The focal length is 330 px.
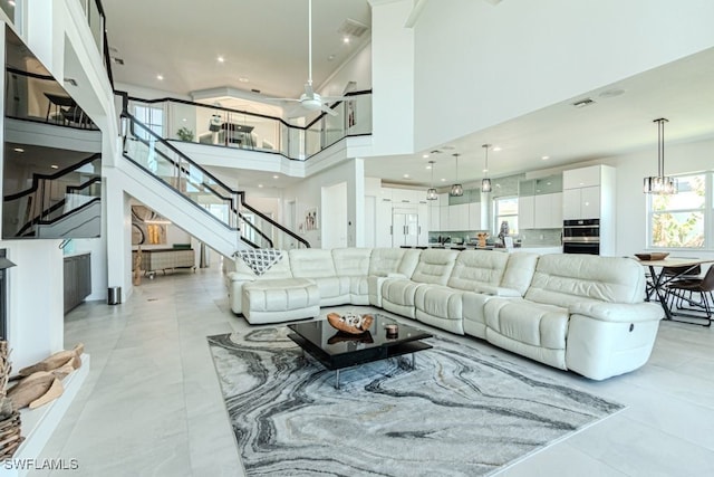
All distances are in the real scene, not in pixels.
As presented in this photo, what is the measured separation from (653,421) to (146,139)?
820 cm

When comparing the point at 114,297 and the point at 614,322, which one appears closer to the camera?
the point at 614,322

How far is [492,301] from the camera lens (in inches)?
138

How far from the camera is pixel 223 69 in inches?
366

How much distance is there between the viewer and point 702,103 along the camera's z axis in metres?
4.15

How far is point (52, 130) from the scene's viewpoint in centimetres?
218

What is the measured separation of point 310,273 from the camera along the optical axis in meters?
5.80

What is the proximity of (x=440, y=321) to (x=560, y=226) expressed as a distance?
5.38 m

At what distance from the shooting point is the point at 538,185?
27.3 ft

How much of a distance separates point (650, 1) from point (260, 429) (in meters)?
5.07

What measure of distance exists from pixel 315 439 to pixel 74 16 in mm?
3976

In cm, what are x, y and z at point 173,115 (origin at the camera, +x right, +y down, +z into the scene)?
(-456, -305, 823)

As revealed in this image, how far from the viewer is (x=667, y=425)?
2.09m

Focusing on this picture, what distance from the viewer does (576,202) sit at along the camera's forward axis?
727cm

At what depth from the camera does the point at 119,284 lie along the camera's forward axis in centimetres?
586

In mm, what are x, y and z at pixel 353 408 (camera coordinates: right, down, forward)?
(-27, 1176, 2299)

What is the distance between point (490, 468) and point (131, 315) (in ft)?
17.2

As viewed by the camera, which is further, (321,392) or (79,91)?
(79,91)

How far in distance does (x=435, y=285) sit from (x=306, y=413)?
2.95 meters

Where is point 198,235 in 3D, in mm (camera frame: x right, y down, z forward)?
(-3159, -67, 6586)

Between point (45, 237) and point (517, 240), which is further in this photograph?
point (517, 240)

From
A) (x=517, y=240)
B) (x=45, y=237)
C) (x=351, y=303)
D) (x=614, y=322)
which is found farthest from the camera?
(x=517, y=240)

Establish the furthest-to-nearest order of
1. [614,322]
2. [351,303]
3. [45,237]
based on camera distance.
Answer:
[351,303] > [614,322] > [45,237]
